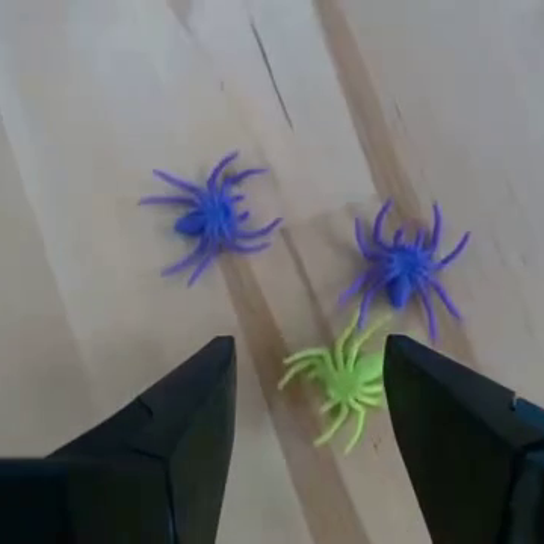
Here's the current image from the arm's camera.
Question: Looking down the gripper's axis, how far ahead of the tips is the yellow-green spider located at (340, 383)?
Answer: 10mm

